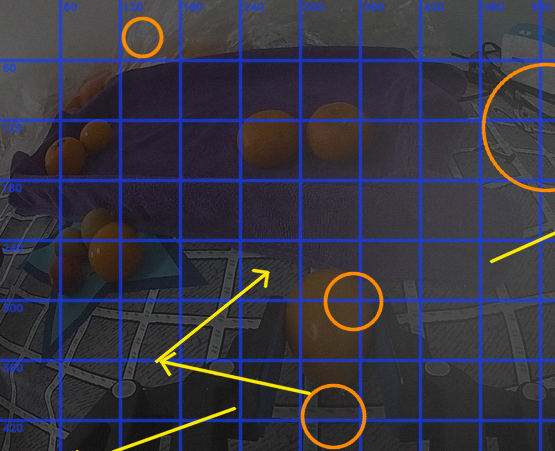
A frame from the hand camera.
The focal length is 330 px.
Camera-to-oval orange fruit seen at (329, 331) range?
It's roughly 95 mm from the lens.
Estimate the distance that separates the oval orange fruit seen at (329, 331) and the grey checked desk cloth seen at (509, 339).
Roughly 79 mm.
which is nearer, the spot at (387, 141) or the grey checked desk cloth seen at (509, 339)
The grey checked desk cloth seen at (509, 339).
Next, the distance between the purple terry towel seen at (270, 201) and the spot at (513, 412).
Looks like 122 mm.
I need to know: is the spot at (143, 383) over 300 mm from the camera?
no
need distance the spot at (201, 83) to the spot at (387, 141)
About 221 mm apart.
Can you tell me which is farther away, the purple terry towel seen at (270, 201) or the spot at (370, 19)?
Farther: the spot at (370, 19)
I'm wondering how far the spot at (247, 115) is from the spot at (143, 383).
About 214 mm apart.
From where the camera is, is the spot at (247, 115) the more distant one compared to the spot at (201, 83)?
no
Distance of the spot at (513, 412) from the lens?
53 mm or so.
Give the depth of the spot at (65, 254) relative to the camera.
The depth is 177 mm.
